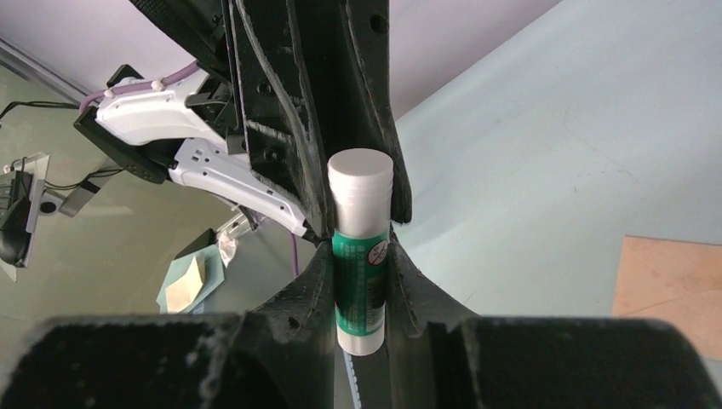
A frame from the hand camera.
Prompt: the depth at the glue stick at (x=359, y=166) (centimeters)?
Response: about 10.7 centimeters

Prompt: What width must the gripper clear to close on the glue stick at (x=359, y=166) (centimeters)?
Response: about 1.7 centimeters

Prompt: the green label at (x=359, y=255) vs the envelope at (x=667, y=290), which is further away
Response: the envelope

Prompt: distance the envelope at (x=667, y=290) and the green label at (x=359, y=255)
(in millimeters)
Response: about 401 millimeters

